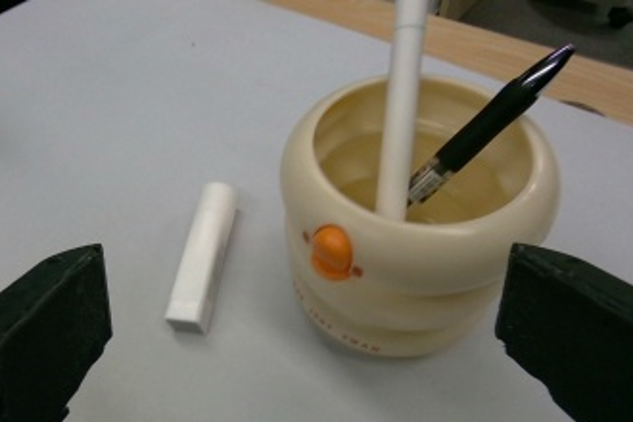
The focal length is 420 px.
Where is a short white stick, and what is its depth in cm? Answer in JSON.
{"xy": [202, 256], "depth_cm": 23.0}
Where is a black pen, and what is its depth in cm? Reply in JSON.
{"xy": [492, 110], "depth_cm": 14.0}
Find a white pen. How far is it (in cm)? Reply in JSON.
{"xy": [403, 106], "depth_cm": 15.7}
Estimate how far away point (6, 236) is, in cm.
27.9
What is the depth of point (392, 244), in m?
0.135
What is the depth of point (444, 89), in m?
0.176
